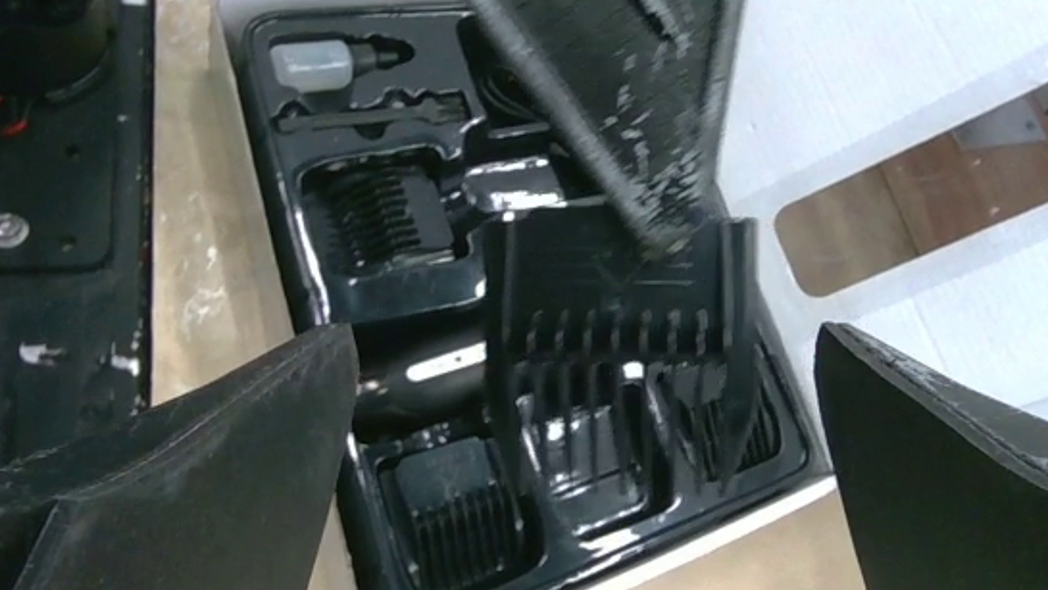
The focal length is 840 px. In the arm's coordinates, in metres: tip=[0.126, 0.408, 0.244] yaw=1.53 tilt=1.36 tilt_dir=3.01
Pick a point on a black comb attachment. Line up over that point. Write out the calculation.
Black comb attachment: pixel (612, 325)
Where the gripper would land: (585, 349)
Gap right in the image ≈ 0.001 m
Gap up in the image ≈ 0.002 m
Image right, in the arm's axes = (cos(yaw), sin(yaw)) = (cos(1.53), sin(1.53)) = (0.041, 0.999)
Image up, in the arm's axes = (-sin(yaw), cos(yaw)) = (-0.999, 0.041)
Move = gap right × image right + gap up × image up = 0.001 × (0.041, 0.999) + 0.002 × (-0.999, 0.041) = (-0.002, 0.001) m
Goal = tip + move = (0.126, 0.408) + (-0.002, 0.001) = (0.124, 0.409) m
Length of the move = √((-0.002)² + 0.001²) = 0.002 m
Already lined up (within 0.02 m)? 0.002 < 0.02, so yes
